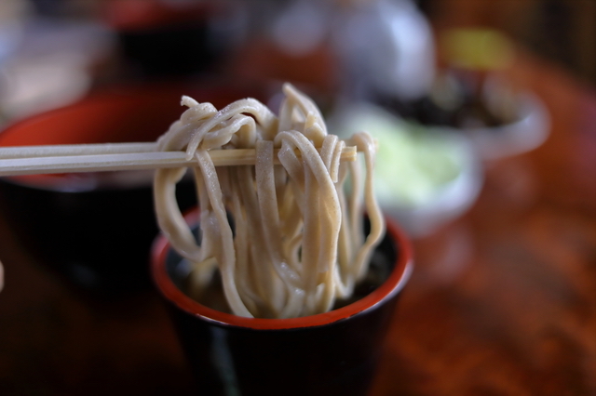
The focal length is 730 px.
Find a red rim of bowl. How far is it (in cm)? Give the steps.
Position in the image: (281, 323)
Opposite edges: (162, 294), (404, 284)
Span in the image = √((404 - 162)² + (294 - 284)²) = 242 px
Actual span ≈ 7.7 cm
Depth = focal length · actual span / span in the image = 730 · 7.7 / 242 = 23.2 cm
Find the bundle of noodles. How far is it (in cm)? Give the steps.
Position in the image: (271, 207)
Opposite edges: (189, 98), (336, 298)
Span in the image = √((336 - 189)² + (298 - 98)²) = 248 px
Actual span ≈ 8.1 cm
Depth = focal length · actual span / span in the image = 730 · 8.1 / 248 = 23.8 cm
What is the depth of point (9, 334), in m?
0.289
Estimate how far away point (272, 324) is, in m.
0.219
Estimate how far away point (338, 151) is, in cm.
22.2
